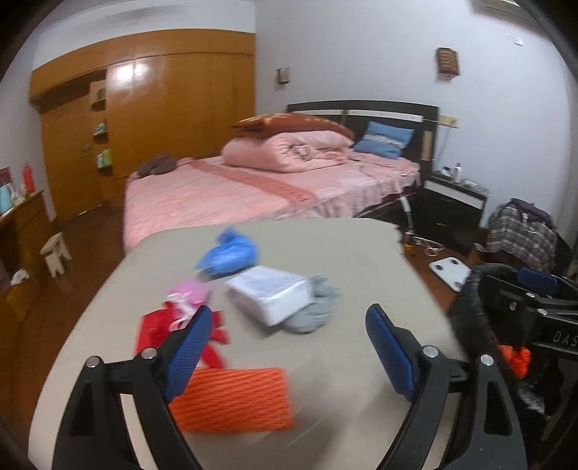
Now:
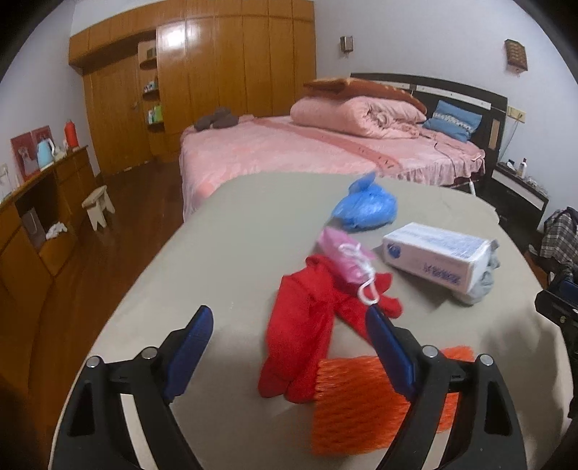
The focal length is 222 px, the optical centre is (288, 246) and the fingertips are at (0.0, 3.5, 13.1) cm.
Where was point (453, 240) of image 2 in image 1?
[269, 281]
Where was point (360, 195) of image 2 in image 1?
[222, 246]
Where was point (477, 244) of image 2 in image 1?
[286, 283]
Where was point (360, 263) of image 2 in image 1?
[180, 307]
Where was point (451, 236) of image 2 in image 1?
[273, 277]
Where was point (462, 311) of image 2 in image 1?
[295, 338]
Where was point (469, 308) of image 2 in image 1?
[305, 335]
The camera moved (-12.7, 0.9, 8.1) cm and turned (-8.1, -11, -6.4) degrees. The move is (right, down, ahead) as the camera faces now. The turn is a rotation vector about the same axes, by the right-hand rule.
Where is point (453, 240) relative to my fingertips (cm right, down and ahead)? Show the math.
Same point in image 1: (269, 281)
Lens distortion: too large to triangulate
Estimated depth ≈ 16.1 cm
Right of the camera ≈ 15.0 cm
Down from the camera ≈ -0.5 cm
From the fingertips = (right, down, depth) − fingertips = (15.0, -0.5, 16.1) − (0.0, 3.5, 13.1) = (15.0, -4.0, 3.0) cm
Would the fingertips close on that exact spot? no
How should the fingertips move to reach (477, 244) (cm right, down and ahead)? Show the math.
Same point in image 1: (286, 283)
Lens distortion: too large to triangulate
Estimated depth ≈ 14.0 cm
Right of the camera ≈ 16.3 cm
Down from the camera ≈ -0.1 cm
From the fingertips = (right, down, depth) − fingertips = (16.3, -0.1, 14.0) − (0.0, 3.5, 13.1) = (16.3, -3.6, 0.9) cm
Would the fingertips close on that exact spot? no
